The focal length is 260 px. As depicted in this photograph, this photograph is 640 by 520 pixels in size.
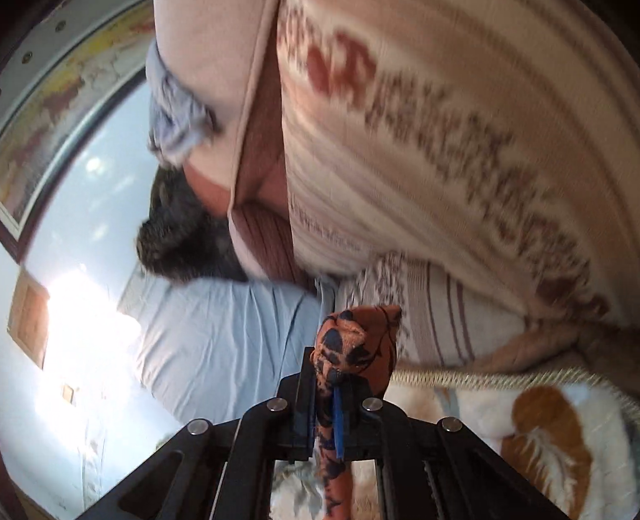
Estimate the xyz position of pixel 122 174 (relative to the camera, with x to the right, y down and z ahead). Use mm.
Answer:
(-711, -332, 693)

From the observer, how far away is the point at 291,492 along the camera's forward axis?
319 millimetres

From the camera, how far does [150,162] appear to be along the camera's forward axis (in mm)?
735

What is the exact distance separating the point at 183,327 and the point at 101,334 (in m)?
0.428

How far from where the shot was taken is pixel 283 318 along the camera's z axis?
42.8 cm

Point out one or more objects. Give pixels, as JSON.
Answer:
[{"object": "orange floral garment", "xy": [354, 346]}]

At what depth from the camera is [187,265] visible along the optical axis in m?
0.615

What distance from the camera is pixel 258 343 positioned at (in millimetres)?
418

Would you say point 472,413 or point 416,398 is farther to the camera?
point 416,398

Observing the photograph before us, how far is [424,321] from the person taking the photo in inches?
10.01

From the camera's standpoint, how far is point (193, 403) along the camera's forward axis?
0.400m

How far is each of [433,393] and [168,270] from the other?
66.2 centimetres

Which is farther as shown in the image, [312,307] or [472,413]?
[312,307]

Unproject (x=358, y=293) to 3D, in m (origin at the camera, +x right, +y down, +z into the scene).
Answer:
(0.057, 0.049, 0.378)

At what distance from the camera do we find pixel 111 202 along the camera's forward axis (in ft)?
2.200

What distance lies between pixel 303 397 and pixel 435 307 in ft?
0.687

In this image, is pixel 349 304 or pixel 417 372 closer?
pixel 417 372

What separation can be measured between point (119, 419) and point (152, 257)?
2.041ft
